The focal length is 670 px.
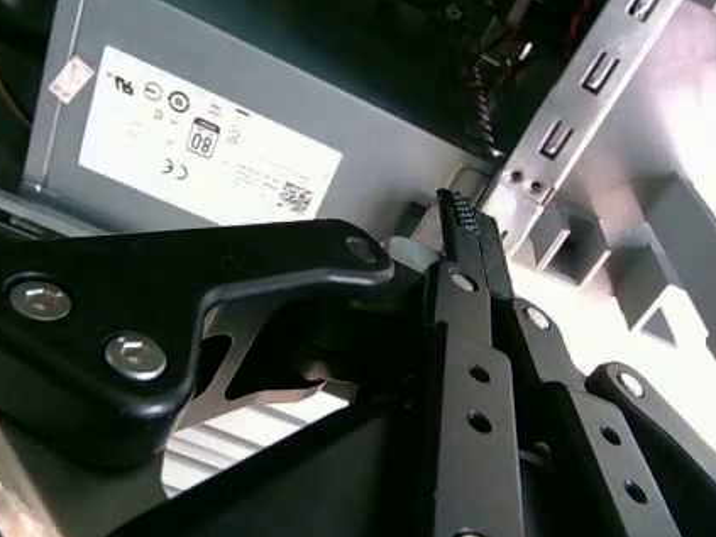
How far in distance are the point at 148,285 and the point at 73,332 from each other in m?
0.013

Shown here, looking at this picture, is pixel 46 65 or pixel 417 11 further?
pixel 417 11

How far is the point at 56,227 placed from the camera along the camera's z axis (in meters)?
0.230

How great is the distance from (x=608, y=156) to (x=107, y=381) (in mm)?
340

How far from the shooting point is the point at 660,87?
0.339 m

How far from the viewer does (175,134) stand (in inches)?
8.60

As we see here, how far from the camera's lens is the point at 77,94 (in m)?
0.215

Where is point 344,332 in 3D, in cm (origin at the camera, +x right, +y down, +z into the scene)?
(-0.2, 1.1, 11.3)

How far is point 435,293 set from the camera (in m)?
0.117

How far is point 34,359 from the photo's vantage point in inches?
2.85

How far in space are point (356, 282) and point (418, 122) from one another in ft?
0.363

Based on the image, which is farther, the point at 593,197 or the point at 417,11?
the point at 593,197

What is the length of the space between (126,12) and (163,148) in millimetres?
42

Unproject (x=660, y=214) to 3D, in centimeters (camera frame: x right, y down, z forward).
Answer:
(16.8, -3.0, 36.0)

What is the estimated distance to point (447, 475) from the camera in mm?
73

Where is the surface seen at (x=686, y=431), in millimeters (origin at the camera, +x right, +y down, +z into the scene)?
(55, 27, 108)

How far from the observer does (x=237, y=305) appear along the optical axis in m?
0.096

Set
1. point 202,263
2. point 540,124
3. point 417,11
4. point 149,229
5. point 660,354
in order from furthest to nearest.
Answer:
point 660,354, point 417,11, point 149,229, point 540,124, point 202,263

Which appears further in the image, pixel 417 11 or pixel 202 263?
pixel 417 11

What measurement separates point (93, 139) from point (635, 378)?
0.595ft

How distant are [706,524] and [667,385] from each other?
1.275ft

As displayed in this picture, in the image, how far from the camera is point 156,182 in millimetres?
228

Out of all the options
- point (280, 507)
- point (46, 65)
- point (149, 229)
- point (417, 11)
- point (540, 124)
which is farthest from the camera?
point (417, 11)
